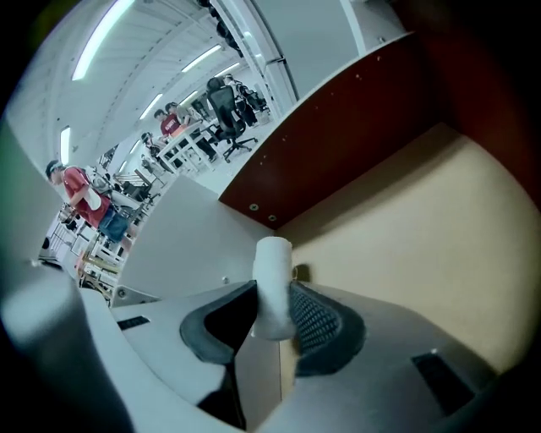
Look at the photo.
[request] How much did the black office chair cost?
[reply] Can't tell from the photo
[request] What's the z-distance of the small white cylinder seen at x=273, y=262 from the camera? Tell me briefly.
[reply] Around 107 mm.
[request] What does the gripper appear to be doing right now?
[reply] Gripping a white cylindrical object
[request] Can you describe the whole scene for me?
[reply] A gripper with dark, textured fingertips is in front of an open compartment with reddish-brown sides and a pale tan base. Behind it, tilted in the wide-angle view, is a bright white room with strip lights, a black office chair and cluttered work areas. A few people are in the room, including some in red tops.
